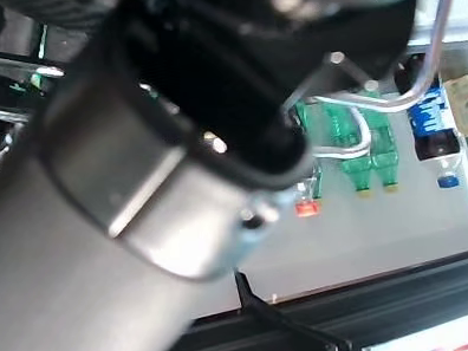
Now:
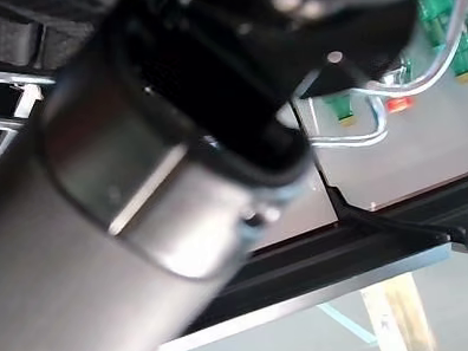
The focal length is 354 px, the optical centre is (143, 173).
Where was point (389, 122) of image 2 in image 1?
[297, 220]
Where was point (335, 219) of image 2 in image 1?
[239, 306]
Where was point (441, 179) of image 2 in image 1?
[335, 281]
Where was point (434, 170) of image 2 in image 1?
[330, 273]
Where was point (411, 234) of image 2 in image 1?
[304, 338]
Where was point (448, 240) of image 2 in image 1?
out of view
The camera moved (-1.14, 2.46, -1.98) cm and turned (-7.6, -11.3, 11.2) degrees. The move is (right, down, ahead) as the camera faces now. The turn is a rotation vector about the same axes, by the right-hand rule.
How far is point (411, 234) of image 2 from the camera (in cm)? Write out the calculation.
In image 1: (304, 338)
Lens distortion: small
Corrected for the turn = (304, 338) rotated by (7.6, 11.3, -11.2) degrees = (415, 257)
Shift in y = 257 - 234 = 23 px
Pixels from centre = 257 - 173 = 84 px
Depth = (focal length * move down - pixels from centre * move ahead) / shift = (354 * 2.46 - 84 * (-1.98)) / 23 = (870.84 - (-166.32)) / 23 = 1037.16 / 23 = 45.1 cm
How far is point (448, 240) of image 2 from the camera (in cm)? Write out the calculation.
In image 1: out of view, so can't triangulate
Depth by eye: about 39.9 cm
